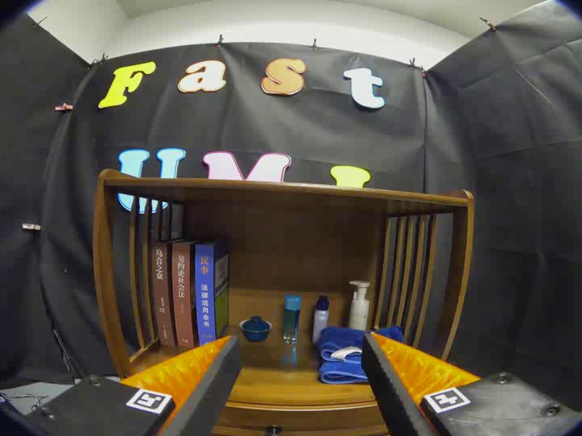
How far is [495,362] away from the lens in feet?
1.794

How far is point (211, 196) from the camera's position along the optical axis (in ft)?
1.376

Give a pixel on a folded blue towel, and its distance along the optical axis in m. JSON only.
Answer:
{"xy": [346, 359], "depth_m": 0.383}

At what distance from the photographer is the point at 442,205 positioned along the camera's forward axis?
1.093 feet

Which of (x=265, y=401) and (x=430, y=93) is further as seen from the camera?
(x=430, y=93)

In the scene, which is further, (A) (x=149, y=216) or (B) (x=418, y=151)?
(B) (x=418, y=151)

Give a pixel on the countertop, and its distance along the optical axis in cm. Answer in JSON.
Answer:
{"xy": [272, 384], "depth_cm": 37.5}

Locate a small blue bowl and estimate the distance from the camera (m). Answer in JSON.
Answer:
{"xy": [255, 327], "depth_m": 0.543}

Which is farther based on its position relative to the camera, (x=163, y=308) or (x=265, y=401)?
(x=163, y=308)

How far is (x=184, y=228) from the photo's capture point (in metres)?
0.643

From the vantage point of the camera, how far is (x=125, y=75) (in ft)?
3.150

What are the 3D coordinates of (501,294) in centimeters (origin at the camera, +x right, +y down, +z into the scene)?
(68.4, 27.6, 61.9)

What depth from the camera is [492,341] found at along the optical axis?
59.9 centimetres

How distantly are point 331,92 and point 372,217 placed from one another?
70.4 cm

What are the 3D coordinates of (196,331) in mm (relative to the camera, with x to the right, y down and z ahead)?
(-207, 273, 490)

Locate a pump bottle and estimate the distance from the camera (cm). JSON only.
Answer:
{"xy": [357, 305], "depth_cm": 56.3}

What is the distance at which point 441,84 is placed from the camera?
94.9cm

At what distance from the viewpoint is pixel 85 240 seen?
923 mm

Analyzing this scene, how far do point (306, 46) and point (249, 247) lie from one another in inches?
43.83

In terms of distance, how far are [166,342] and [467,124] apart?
1284 millimetres

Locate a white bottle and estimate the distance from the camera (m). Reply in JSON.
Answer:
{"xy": [321, 319], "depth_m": 0.551}

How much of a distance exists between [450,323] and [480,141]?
0.834 metres
